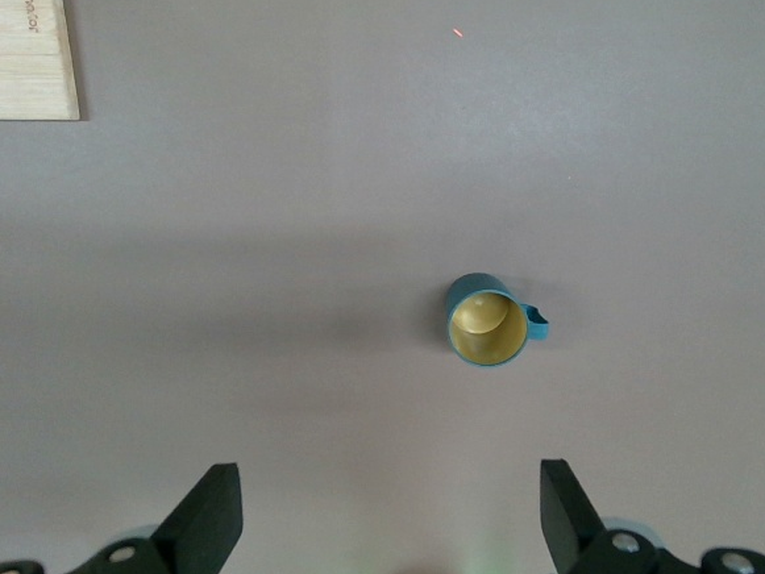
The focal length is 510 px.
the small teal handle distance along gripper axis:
14 inches
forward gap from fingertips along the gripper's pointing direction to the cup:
17 inches
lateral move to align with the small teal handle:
right: 5 inches
